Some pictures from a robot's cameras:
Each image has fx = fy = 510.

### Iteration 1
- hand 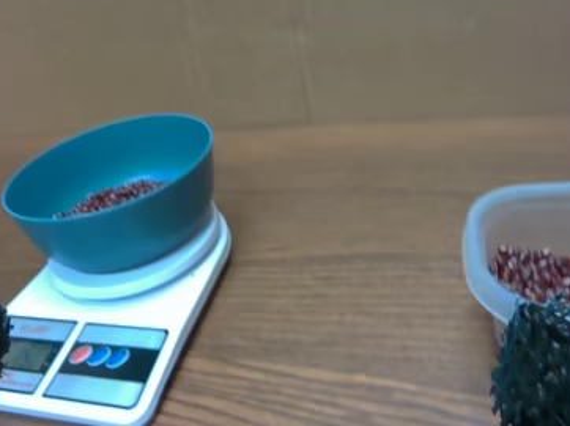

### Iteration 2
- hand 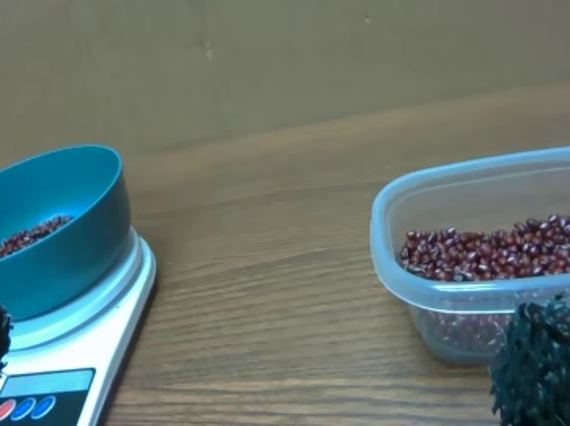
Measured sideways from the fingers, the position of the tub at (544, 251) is 17.7cm to the right.
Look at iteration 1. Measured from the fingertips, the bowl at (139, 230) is 27.3cm away.
